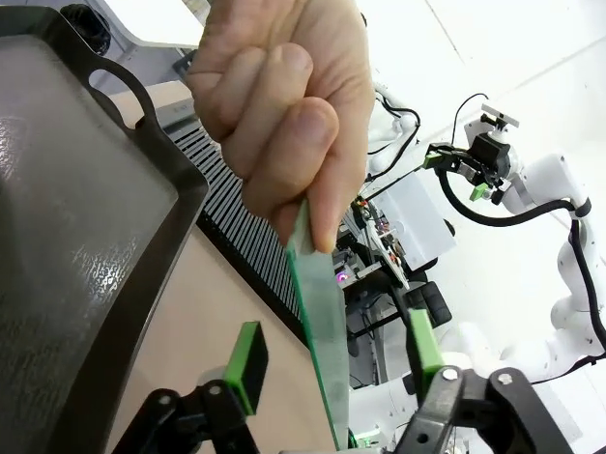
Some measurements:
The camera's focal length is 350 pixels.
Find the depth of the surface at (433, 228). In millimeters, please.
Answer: 2366 mm
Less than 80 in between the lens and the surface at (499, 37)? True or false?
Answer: False
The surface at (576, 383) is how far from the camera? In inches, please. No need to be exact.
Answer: 74 in
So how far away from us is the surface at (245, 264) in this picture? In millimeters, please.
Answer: 489 mm
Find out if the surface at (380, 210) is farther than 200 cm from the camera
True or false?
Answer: True
